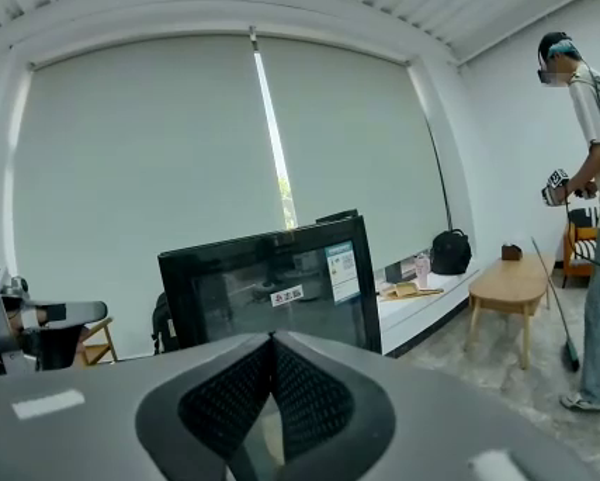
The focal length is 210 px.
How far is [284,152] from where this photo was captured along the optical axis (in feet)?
4.268

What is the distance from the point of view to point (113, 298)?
0.879 meters

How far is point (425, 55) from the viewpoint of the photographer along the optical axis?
173.6 centimetres

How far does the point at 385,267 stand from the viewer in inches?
67.55

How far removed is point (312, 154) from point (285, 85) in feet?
1.847

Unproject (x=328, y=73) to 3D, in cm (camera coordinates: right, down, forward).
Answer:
(26.1, -134.7, 146.0)

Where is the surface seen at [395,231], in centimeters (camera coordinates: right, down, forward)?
(77.0, -6.9, 166.1)

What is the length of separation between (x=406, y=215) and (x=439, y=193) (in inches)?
22.74

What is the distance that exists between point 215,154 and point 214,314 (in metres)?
1.097

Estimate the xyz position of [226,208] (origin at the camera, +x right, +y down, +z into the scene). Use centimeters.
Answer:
(-41.5, -18.0, 115.5)

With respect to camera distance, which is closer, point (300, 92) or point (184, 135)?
point (184, 135)

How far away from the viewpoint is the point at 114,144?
874mm

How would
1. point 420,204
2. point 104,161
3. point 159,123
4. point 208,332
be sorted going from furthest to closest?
point 420,204 > point 159,123 > point 104,161 > point 208,332

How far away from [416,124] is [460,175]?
2.134 ft

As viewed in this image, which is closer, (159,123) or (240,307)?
(240,307)

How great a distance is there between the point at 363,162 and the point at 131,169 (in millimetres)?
1556

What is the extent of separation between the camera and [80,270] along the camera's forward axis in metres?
0.800

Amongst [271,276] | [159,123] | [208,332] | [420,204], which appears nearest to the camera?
[208,332]

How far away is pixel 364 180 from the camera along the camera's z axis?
154.3 centimetres

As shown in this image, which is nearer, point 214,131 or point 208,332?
point 208,332

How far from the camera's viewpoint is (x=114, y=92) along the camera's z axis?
2.776ft

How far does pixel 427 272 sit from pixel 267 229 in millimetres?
1392

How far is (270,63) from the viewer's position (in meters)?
1.273
